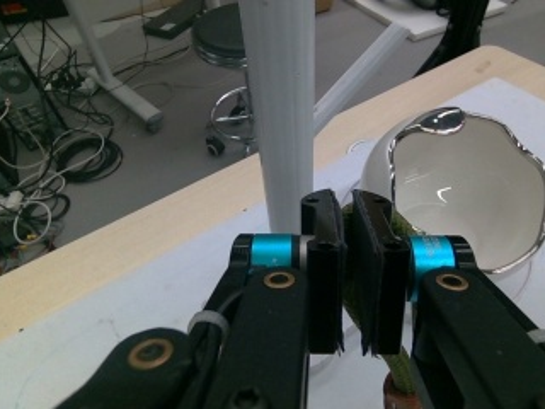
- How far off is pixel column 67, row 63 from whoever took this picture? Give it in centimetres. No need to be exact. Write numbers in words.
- one hundred seventy-two centimetres
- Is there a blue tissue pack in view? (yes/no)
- no
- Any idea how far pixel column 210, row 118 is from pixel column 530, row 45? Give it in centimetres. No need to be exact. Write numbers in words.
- one hundred seventy-one centimetres
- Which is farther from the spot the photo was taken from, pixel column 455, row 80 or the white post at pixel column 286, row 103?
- pixel column 455, row 80
